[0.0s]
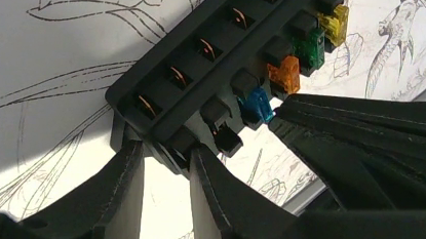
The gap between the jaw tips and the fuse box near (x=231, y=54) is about 1.8 inches.
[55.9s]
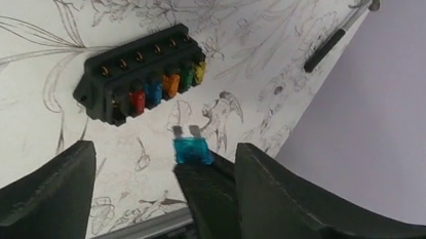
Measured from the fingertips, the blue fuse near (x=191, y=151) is 1.8 inches away.
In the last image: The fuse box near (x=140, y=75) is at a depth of 11.2 inches.
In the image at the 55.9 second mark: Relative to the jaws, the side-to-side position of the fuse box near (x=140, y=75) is 0.5 inches to the left.
